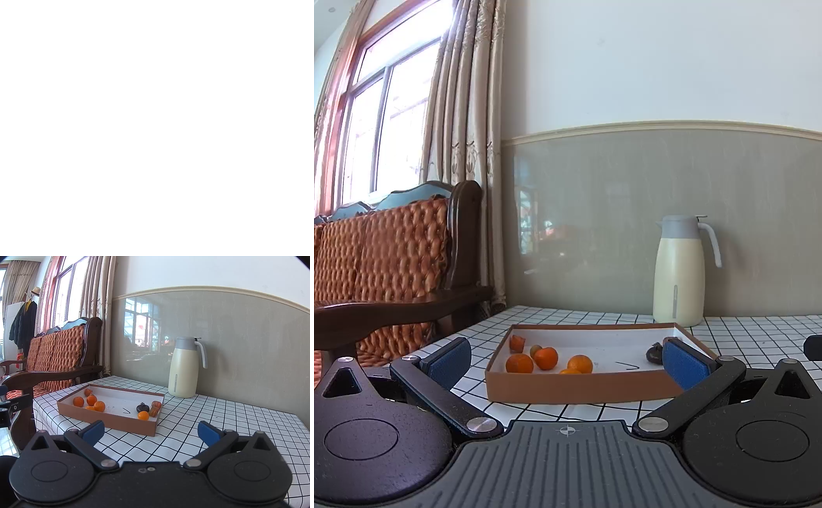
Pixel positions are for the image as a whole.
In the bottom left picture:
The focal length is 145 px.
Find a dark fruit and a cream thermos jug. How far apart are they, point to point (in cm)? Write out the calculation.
Dark fruit: at (142, 407), depth ≈ 47.0 cm
Cream thermos jug: at (183, 370), depth ≈ 61.0 cm
Offset in the image plane ≈ 21.8 cm
Depth offset = 61.0 - 47.0 = 14.0 cm
Straight-line distance = √(offset in the image plane² + depth offset²) = √(21.8² + 14.0²) = 25.9 cm
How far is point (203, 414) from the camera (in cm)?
49.6
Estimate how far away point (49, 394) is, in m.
0.556
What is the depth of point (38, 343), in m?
1.303
